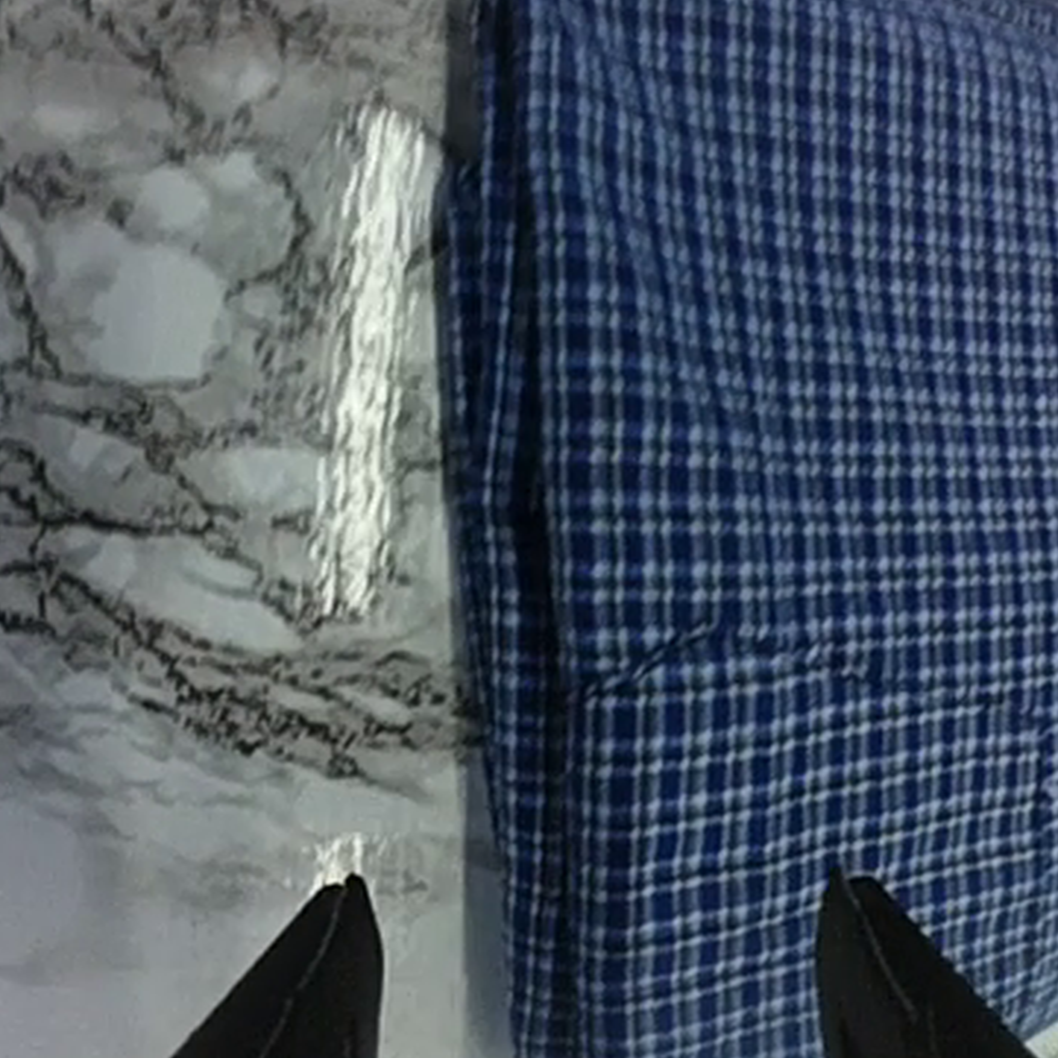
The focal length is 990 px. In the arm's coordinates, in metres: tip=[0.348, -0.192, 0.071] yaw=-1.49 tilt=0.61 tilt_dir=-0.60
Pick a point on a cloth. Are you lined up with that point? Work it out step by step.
Cloth: pixel (886, 385)
Going straight down, the gripper lands at: (440, 759)
Offset right in the image: about 0.068 m
Offset up in the image: about 0.059 m
Image right, in the arm's axes = (cos(yaw), sin(yaw)) = (cos(-1.49), sin(-1.49)) = (0.081, -0.997)
Image up, in the arm's axes = (-sin(yaw), cos(yaw)) = (0.997, 0.081)
Move = offset right * image right + offset up * image up = 0.068 * (0.081, -0.997) + 0.059 * (0.997, 0.081) = (0.064, -0.063) m
Target = tip + move = (0.348, -0.192) + (0.064, -0.063) = (0.412, -0.255) m
Length of the move = sqrt(0.064^2 + (-0.063)^2) = 0.090 m
Lined up (within 0.02 m)? 0.090 >= 0.02, so no
